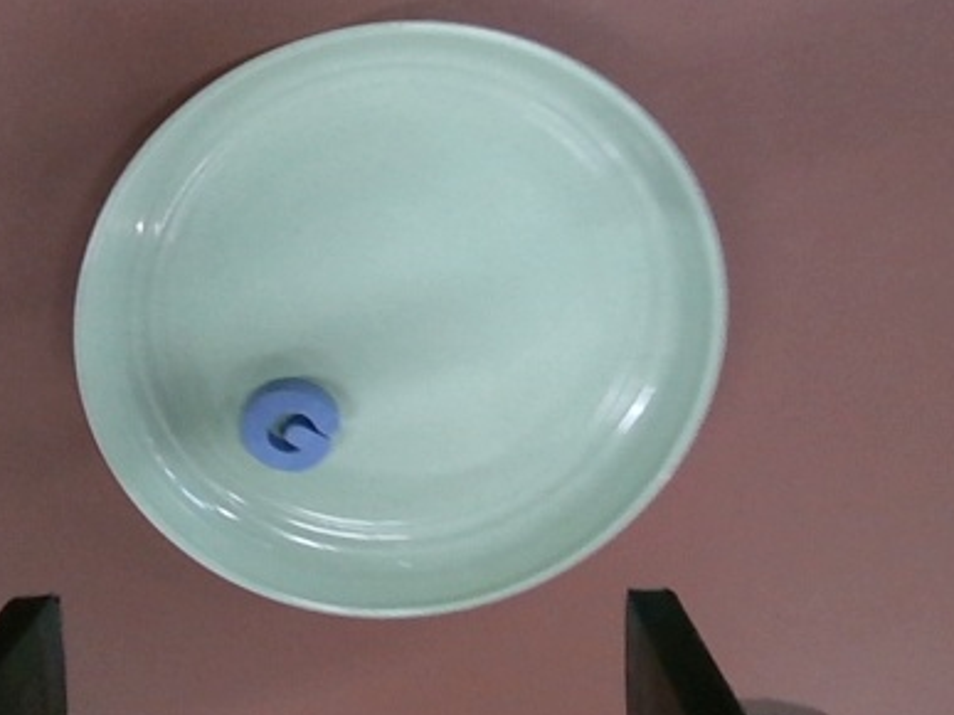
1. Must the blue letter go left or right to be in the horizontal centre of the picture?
Right.
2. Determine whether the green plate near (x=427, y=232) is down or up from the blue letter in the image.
Up.
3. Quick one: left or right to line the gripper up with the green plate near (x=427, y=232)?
Right.
